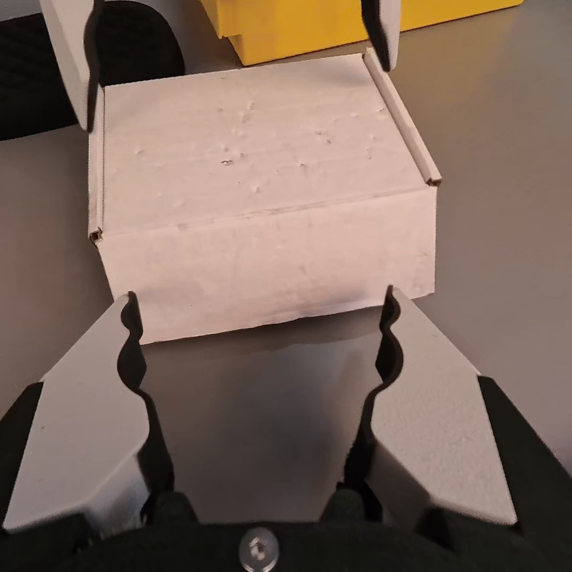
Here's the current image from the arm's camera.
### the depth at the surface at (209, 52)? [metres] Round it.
0.30 m

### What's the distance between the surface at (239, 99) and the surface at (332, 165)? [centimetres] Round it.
7 cm

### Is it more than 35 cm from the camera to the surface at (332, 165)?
no

